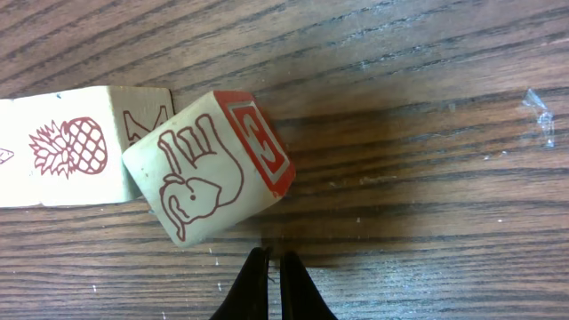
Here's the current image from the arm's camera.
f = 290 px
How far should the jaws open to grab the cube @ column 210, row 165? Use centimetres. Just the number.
3.8

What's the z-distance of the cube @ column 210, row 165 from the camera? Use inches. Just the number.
2.6

